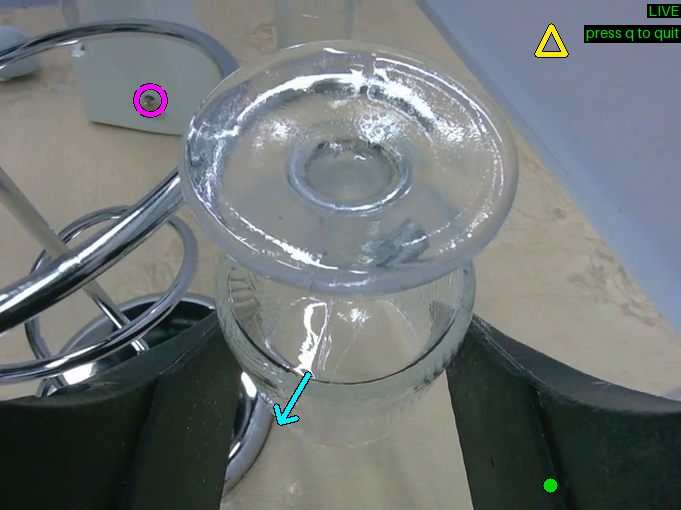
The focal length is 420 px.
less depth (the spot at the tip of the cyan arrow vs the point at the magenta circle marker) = the spot at the tip of the cyan arrow
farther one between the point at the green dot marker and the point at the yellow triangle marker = the point at the yellow triangle marker
